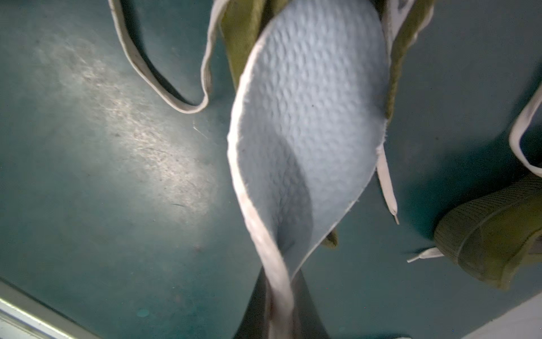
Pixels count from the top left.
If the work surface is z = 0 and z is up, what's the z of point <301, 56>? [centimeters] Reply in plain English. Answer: Its height is 7.4 centimetres.
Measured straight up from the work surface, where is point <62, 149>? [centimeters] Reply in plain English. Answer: Its height is 0.0 centimetres.
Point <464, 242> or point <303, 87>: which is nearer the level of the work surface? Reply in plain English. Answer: Point <464, 242> is lower.
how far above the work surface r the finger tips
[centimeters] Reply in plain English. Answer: I'd estimate 9.8 centimetres.
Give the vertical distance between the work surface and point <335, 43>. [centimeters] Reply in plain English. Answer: It's 7.2 centimetres up.
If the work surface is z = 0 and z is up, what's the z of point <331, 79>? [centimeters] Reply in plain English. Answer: Its height is 7.4 centimetres.
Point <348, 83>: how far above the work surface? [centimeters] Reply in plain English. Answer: It's 7.4 centimetres up.
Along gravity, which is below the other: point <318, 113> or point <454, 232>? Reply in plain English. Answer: It's point <454, 232>.
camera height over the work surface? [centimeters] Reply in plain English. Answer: The camera is at 16.7 centimetres.
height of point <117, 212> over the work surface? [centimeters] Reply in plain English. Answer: Its height is 0.0 centimetres.
